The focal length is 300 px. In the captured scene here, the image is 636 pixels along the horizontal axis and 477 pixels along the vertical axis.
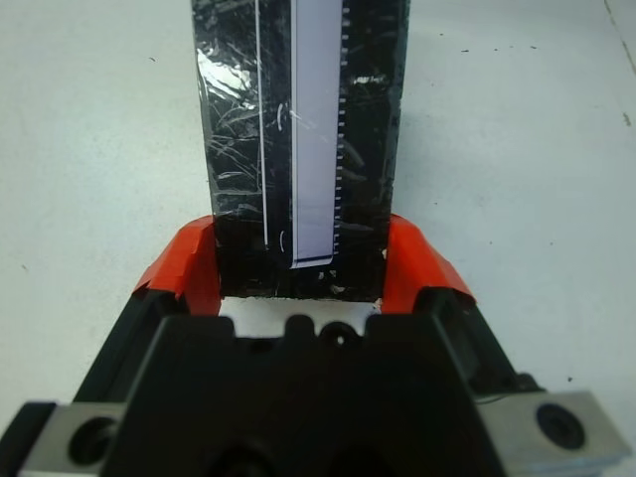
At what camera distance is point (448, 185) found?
167 millimetres

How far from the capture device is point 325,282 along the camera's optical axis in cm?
11.2

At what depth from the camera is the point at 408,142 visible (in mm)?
172

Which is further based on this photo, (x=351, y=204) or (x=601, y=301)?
(x=601, y=301)

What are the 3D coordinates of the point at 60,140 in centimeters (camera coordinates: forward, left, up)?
(16.9, 13.7, 6.2)

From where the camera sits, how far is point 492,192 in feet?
0.547

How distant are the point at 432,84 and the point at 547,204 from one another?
0.095 metres

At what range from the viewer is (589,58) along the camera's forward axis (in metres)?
0.182

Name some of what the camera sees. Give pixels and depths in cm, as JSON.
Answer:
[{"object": "lid", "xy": [297, 138], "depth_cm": 9.8}]

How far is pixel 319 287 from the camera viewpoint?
11.3cm

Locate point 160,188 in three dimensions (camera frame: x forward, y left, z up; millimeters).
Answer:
(165, 77, 34)

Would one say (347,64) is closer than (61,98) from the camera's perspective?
Yes

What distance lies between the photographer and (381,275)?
11.2cm

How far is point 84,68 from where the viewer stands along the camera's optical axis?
178mm

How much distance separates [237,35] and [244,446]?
105mm

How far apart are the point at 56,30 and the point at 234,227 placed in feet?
0.653

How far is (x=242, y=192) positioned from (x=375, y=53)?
0.060 m

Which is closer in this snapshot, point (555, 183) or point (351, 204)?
point (351, 204)
